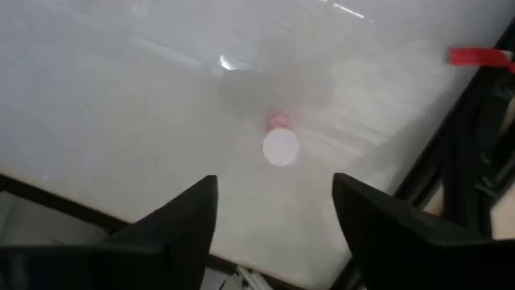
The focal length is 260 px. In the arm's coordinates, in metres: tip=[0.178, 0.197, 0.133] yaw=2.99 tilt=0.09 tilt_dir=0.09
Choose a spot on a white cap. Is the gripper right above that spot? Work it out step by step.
White cap: pixel (281, 145)
Where the gripper would land: (282, 128)
Error right in the picture ≈ 0.000 m
Error up in the picture ≈ -0.012 m
Picture right, in the arm's axes = (cos(yaw), sin(yaw)) = (cos(2.99), sin(2.99)) = (-0.989, 0.151)
Picture up, in the arm's axes = (-sin(yaw), cos(yaw)) = (-0.151, -0.989)
Move = error right × picture right + error up × picture up = 0.000 × (-0.989, 0.151) + (-0.012) × (-0.151, -0.989) = (0.002, 0.012) m
Target = tip + move = (0.178, 0.197) + (0.002, 0.012) = (0.180, 0.209) m
Length of the move = √(0.002² + 0.012²) = 0.012 m
Lined up (within 0.02 m)? 0.012 < 0.02, so yes
